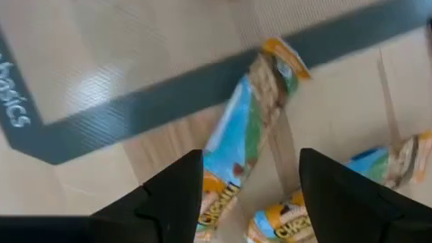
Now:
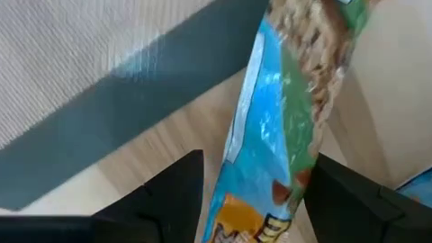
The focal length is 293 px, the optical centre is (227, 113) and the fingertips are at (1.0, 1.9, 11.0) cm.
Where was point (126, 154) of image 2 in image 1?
[142, 139]
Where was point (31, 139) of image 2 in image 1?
[82, 118]
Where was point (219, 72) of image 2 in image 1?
[211, 99]
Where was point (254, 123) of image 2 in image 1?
[229, 131]
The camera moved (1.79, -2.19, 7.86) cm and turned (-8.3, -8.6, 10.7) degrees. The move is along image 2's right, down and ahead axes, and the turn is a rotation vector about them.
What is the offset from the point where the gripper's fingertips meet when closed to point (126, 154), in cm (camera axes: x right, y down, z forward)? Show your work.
Match in image 1: (142, 139)
Lens distortion: small
Corrected for the turn = (142, 139) rotated by (8.3, 8.6, -10.7) degrees = (190, 107)
Disparity in x = 190 - 126 = 64 px
Pixels from centre = 190 - 227 = -37 px
Depth = (focal length * move right - pixels from centre * move ahead) / disparity = (293 * 1.79 - (-37) * 7.86) / 64 = (524.47 - (-290.82)) / 64 = 815.29 / 64 = 12.7 cm
Right of the camera = (x - centre x) * depth / focal length = (126 - 227) * 12.7 / 293 = -4.4 cm
Down from the camera = (y - centre y) * depth / focal length = (154 - 113) * 12.7 / 293 = 1.8 cm
From the fingertips = (right, down, depth) - fingertips = (-4.4, 1.8, 12.7) - (1.0, 1.9, 11.0) = (-5.4, -0.1, 1.7) cm
Between the fingers? no
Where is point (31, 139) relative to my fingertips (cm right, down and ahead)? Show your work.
Match in image 1: (82, 118)
Lens distortion: small
Corrected for the turn = (82, 118) rotated by (8.3, 8.6, -10.7) degrees = (132, 98)
Disparity in x = 132 - 31 = 101 px
Pixels from centre = 132 - 227 = -95 px
Depth = (focal length * move right - pixels from centre * move ahead) / disparity = (293 * 1.79 - (-95) * 7.86) / 101 = (524.47 - (-746.7)) / 101 = 1271.17 / 101 = 12.6 cm
Right of the camera = (x - centre x) * depth / focal length = (31 - 227) * 12.6 / 293 = -8.4 cm
Down from the camera = (y - centre y) * depth / focal length = (139 - 113) * 12.6 / 293 = 1.1 cm
From the fingertips = (right, down, depth) - fingertips = (-8.4, 1.1, 12.6) - (1.0, 1.9, 11.0) = (-9.4, -0.8, 1.6) cm
Between the fingers? no
